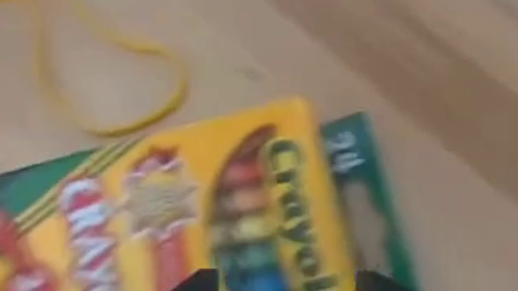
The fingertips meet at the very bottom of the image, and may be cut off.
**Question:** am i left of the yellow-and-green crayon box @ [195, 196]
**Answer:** no

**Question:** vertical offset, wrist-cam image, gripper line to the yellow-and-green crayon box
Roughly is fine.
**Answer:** up 0.01 m

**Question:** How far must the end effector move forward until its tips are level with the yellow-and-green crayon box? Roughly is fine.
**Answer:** 0.03 m

